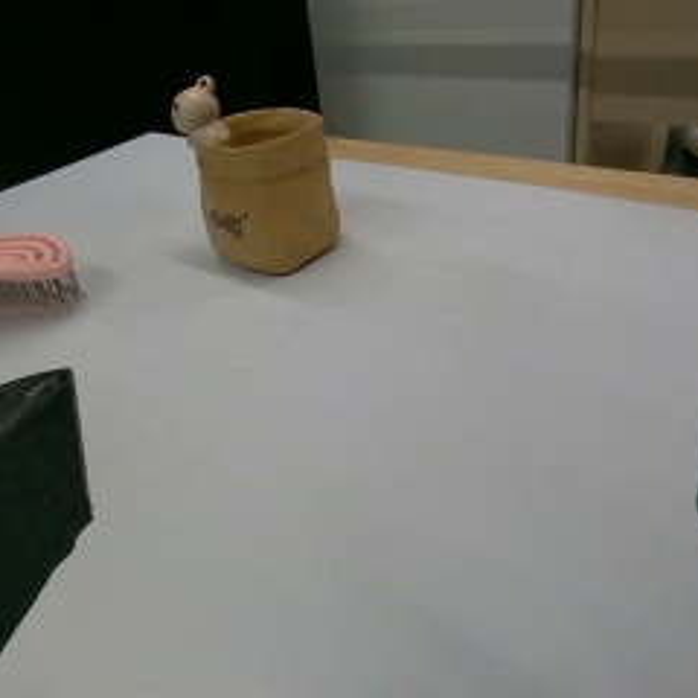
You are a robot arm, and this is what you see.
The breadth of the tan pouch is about 3.0 inches.
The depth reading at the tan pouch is 13.4 inches.
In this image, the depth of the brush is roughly 14.1 inches.
